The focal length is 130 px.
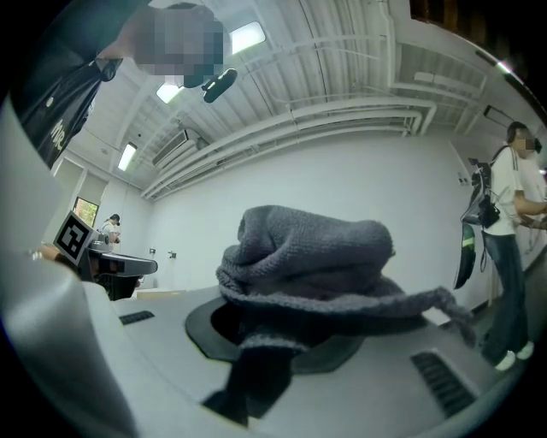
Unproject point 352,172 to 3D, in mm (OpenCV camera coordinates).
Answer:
(800, -452, 1230)

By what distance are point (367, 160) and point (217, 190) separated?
2093 mm

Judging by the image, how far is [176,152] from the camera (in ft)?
5.483

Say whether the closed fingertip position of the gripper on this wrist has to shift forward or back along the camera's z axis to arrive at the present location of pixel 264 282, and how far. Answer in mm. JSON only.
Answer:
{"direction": "back", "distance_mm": 27}

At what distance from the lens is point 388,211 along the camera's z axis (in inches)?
38.44

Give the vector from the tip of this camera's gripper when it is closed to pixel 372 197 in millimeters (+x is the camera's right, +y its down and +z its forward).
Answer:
(917, -222, 970)

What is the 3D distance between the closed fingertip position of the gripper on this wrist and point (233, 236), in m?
1.524

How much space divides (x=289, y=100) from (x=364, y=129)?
3.135 feet

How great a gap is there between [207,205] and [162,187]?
1681 mm

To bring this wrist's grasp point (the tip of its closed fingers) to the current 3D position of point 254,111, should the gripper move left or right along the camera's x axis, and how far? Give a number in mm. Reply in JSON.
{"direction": "left", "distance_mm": 297}

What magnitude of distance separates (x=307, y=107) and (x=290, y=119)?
0.215 metres

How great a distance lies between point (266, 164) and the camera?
5.610 feet

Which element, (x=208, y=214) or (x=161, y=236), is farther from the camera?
(x=161, y=236)

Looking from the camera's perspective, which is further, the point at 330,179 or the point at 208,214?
the point at 208,214

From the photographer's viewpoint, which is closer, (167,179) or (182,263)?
(182,263)

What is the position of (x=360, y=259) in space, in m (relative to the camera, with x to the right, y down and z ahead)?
(0.049, 0.027, 0.067)

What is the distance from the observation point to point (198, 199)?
2.060 meters

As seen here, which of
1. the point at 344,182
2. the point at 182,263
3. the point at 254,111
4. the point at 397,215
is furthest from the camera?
the point at 182,263

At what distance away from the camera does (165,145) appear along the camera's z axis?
5.211ft

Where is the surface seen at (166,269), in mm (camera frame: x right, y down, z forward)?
(-2086, 1019, 1884)

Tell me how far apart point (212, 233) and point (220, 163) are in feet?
3.859

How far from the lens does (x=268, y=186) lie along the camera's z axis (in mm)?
1575

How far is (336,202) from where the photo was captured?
1201 millimetres

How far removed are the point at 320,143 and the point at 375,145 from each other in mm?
678

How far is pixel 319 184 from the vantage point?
132.9cm

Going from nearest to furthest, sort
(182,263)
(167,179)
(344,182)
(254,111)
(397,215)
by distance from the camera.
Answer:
(397,215), (344,182), (254,111), (182,263), (167,179)

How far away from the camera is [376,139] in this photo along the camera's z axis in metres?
1.224
